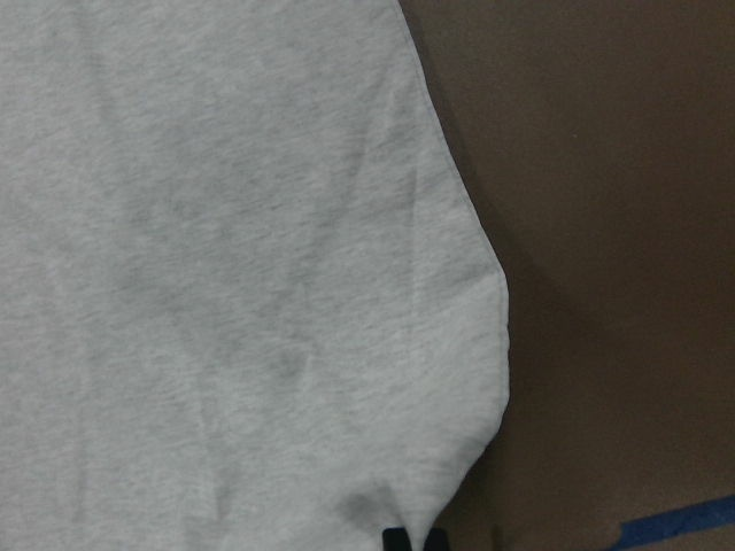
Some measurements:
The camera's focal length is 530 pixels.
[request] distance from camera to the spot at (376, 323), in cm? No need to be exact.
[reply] Roughly 22 cm.
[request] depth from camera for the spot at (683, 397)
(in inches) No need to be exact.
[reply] About 8 in from the camera.
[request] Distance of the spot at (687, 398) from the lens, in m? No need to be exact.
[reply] Close to 0.21 m.
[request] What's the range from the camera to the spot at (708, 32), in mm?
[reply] It's 212 mm away.
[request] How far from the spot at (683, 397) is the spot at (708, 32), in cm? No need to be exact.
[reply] Looks like 15 cm.
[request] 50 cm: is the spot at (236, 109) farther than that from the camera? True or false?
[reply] False
